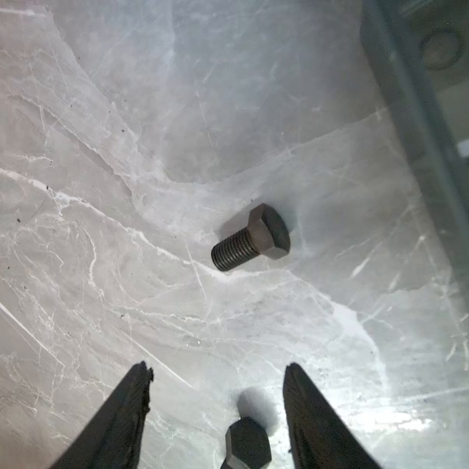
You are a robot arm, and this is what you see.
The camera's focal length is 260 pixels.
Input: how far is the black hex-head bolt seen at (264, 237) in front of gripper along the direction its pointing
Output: 4.7 cm forward.
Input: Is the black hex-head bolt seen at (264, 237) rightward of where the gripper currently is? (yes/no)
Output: yes
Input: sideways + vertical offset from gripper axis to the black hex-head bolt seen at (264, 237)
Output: 2.4 cm right and 2.9 cm up.
